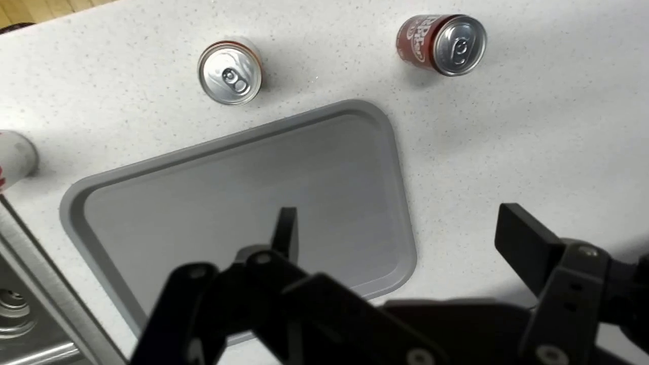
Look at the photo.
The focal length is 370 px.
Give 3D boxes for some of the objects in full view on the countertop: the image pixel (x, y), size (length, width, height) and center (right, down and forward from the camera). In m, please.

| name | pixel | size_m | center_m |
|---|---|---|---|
| red soda can | [449, 45] | [0.057, 0.052, 0.104] | [0.115, -0.148, 0.392] |

